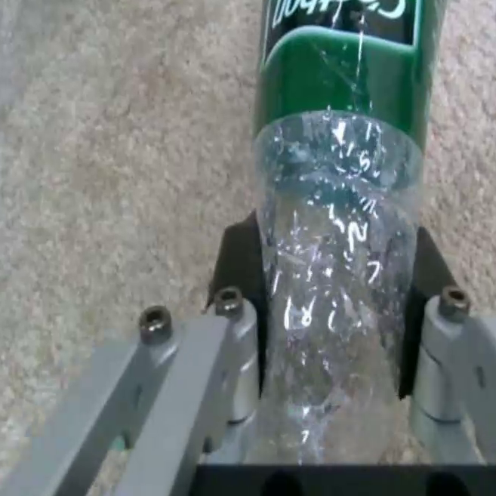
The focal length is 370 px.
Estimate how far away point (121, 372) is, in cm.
7.1
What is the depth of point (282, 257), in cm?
9.6
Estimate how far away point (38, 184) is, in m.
0.163
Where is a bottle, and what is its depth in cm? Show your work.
Location: (352, 20)
Edges: (259, 201), (418, 213)
Apparent size = √((418 - 259)² + (213 - 201)²) = 159 px
Actual size ≈ 4.5 cm
Depth = focal length · actual size / apparent size = 370 · 4.5 / 159 = 10.5 cm
